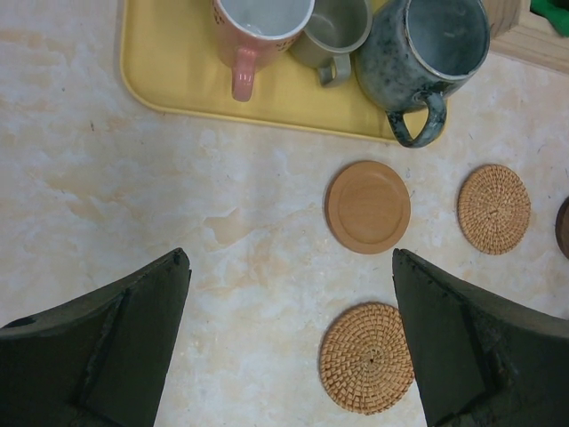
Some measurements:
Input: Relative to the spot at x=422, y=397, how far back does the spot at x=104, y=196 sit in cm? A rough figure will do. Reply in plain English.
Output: Something like 16cm.
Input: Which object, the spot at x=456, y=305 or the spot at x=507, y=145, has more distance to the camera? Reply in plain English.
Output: My answer is the spot at x=507, y=145.
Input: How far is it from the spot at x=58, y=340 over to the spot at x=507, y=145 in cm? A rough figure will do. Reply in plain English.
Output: It's about 45cm.
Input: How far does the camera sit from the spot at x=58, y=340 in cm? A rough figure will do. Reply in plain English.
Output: Maybe 7cm.
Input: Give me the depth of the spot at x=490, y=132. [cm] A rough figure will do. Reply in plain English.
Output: Approximately 38cm.
